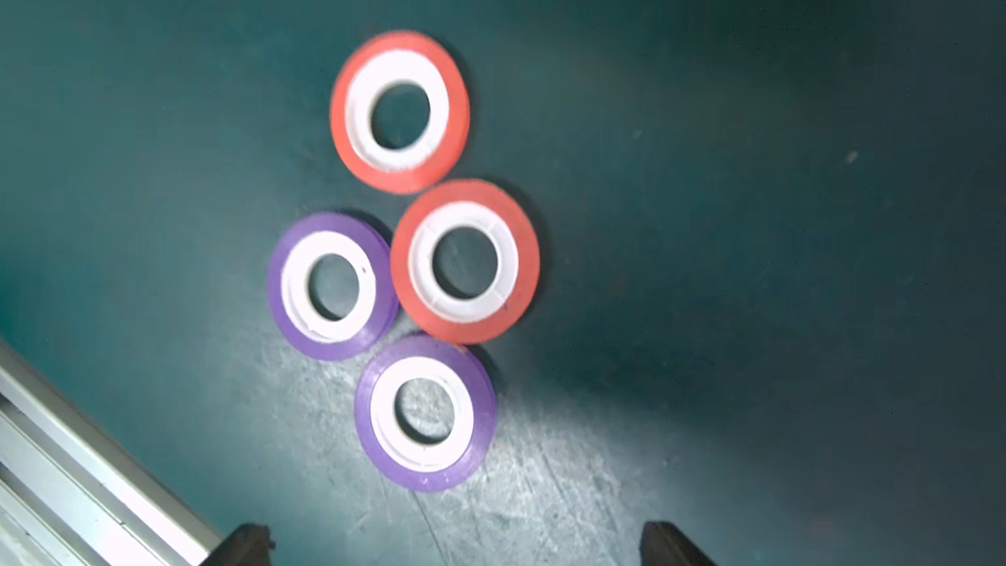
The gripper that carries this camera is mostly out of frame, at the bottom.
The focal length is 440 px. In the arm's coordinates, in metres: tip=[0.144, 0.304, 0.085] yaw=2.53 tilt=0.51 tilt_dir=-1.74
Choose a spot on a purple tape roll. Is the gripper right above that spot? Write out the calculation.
Purple tape roll: at (420, 467)
Where the gripper would land: (488, 453)
Error right in the picture ≈ -0.026 m
Error up in the picture ≈ -0.007 m
Picture right, in the arm's axes = (cos(yaw), sin(yaw)) = (cos(2.53), sin(2.53)) = (-0.819, 0.574)
Picture up, in the arm's axes = (-sin(yaw), cos(yaw)) = (-0.574, -0.819)
Move = error right × picture right + error up × picture up = -0.026 × (-0.819, 0.574) + (-0.007) × (-0.574, -0.819) = (0.025, -0.009) m
Target = tip + move = (0.144, 0.304) + (0.025, -0.009) = (0.169, 0.295) m
Length of the move = √(0.025² + (-0.009)²) = 0.027 m
Lined up (within 0.02 m)? 0.027 ≥ 0.02, so no
